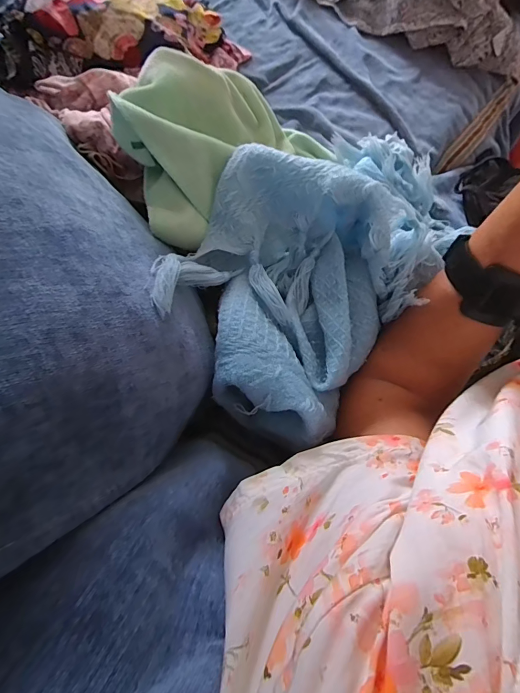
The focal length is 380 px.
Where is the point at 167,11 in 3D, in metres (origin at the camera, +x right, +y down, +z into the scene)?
(-0.105, -0.378, 0.425)

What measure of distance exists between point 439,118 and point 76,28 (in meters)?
0.433

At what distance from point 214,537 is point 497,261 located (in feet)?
0.752

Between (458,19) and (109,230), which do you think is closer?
(109,230)

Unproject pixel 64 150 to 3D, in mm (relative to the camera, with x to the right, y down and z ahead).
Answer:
(-143, -144, 277)

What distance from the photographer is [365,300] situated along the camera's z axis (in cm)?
28.5

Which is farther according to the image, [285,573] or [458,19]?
[458,19]

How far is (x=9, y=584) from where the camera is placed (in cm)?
14.1

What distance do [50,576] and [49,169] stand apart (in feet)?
0.733

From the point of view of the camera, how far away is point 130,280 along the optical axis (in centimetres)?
21.8

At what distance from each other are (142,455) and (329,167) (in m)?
0.227

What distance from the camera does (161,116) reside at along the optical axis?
0.863ft

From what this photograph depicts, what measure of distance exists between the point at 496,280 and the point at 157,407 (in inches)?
8.38

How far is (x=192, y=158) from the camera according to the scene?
27.1 cm

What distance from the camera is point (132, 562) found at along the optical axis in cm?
16.9

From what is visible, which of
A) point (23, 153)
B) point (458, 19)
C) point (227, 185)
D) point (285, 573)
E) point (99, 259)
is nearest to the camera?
point (285, 573)

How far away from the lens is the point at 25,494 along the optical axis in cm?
14.4

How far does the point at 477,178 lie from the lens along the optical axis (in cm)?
43.2

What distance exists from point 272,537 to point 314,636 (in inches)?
2.47

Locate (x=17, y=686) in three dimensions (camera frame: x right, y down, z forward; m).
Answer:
(-0.084, 0.117, 0.130)

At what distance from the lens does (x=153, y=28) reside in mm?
414

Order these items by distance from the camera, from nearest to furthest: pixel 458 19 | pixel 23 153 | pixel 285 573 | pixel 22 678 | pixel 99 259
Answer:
pixel 22 678, pixel 285 573, pixel 99 259, pixel 23 153, pixel 458 19
